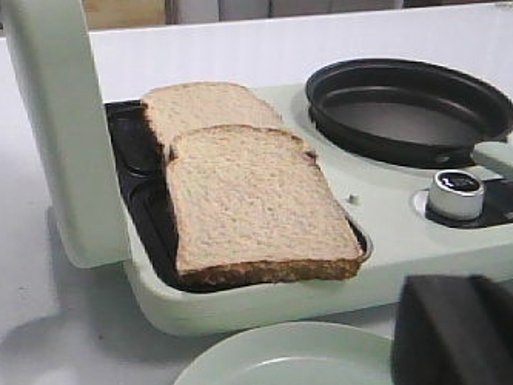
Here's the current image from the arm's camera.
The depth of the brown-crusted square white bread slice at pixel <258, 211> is 461 millimeters.
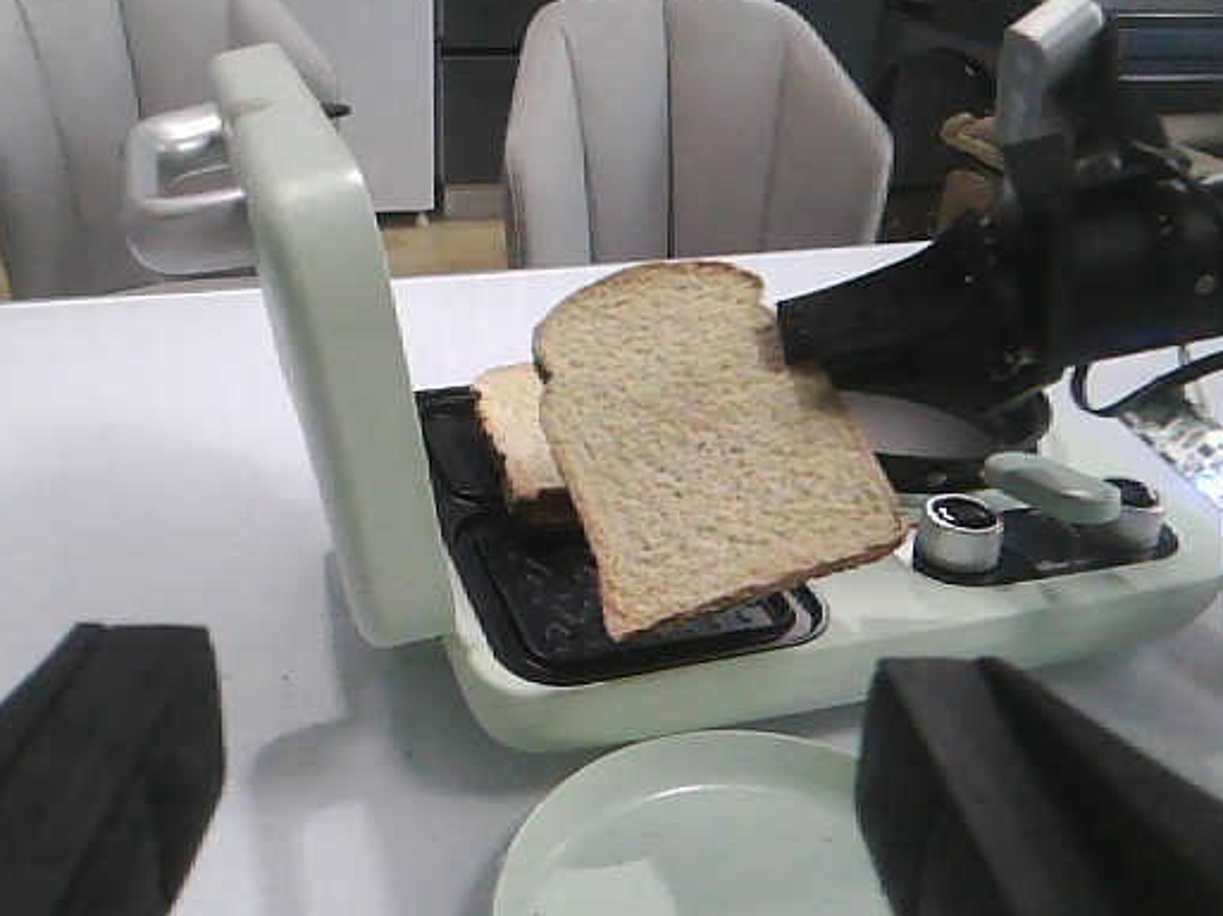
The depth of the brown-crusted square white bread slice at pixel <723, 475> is 390 millimeters.
